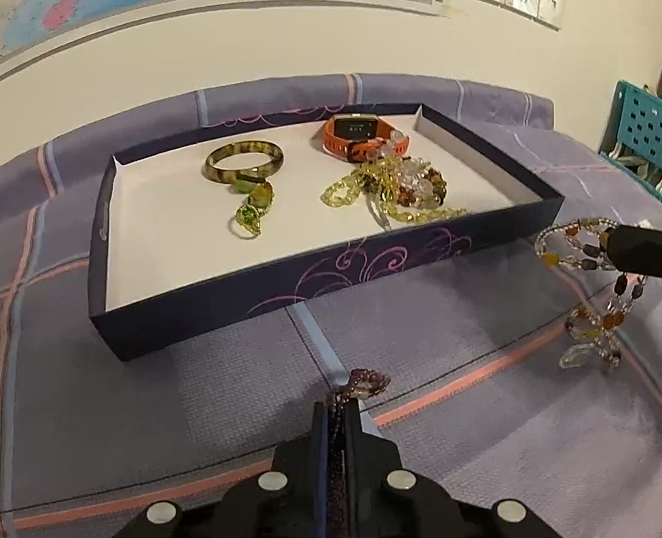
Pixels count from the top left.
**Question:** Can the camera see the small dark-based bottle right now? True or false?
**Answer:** False

**Question:** I want to know how far the purple checked cloth at 99,416 is from the camera. Tell me briefly.
**Answer:** 0.119 meters, roughly.

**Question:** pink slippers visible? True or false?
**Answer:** False

**Question:** Find the dark blue tray and give the pixel.
**Answer:** 273,294

